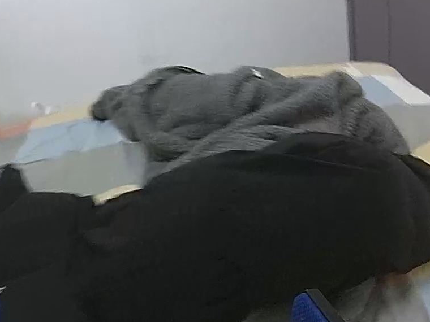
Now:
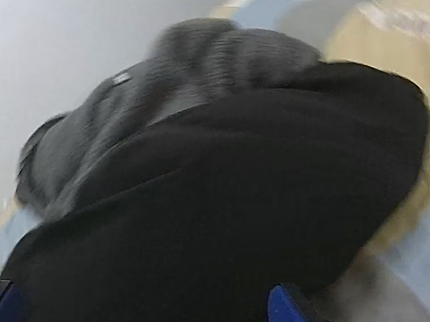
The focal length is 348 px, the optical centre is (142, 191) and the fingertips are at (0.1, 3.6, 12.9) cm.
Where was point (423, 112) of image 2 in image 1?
out of view
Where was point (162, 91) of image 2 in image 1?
[318, 110]
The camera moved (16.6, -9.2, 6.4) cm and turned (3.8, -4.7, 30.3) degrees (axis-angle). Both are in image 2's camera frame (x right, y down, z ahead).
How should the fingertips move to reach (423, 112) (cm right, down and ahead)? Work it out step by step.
Same point in image 1: out of view, so can't triangulate
Depth ≈ 20.4 cm
Right of the camera ≈ 22.3 cm
Down from the camera ≈ -6.3 cm
From the fingertips = (right, down, depth) - fingertips = (22.3, -6.3, 20.4) - (0.1, 3.6, 12.9) = (22.2, -9.9, 7.5) cm
Between the fingers? no
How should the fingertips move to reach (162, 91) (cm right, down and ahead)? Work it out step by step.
Same point in image 1: (318, 110)
Lens distortion: too large to triangulate
Depth ≈ 34.3 cm
Right of the camera ≈ 2.0 cm
Down from the camera ≈ -10.1 cm
From the fingertips = (right, down, depth) - fingertips = (2.0, -10.1, 34.3) - (0.1, 3.6, 12.9) = (1.9, -13.7, 21.4) cm
Between the fingers? no
